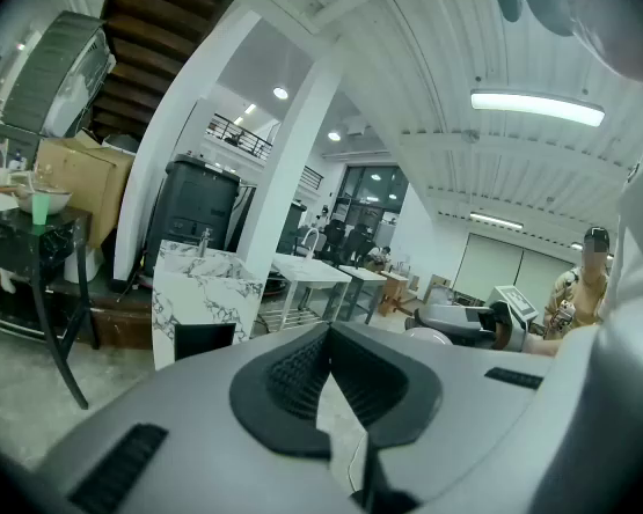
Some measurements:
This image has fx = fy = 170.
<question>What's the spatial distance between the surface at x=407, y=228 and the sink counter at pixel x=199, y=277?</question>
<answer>~5.94 m.</answer>
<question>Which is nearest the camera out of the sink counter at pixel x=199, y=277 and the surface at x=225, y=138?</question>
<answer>The sink counter at pixel x=199, y=277.</answer>
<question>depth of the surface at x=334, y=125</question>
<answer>~5.31 m.</answer>
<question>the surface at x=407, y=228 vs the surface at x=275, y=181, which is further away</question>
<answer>The surface at x=407, y=228.</answer>
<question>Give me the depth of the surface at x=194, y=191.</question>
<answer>~1.05 m.</answer>
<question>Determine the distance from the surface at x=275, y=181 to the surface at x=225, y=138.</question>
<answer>~5.75 m.</answer>
